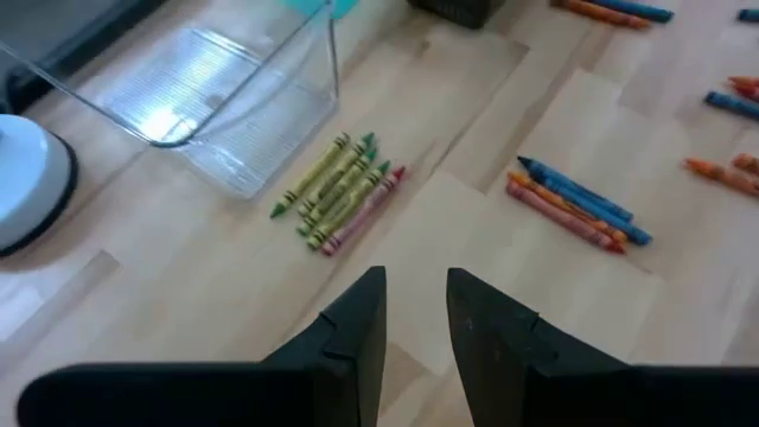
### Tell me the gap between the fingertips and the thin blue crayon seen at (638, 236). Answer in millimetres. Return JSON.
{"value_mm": 228}

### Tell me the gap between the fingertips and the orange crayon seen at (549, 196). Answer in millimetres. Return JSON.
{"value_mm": 209}

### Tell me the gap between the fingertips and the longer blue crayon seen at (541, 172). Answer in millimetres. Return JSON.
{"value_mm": 218}

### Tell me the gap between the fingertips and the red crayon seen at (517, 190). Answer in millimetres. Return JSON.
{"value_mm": 204}

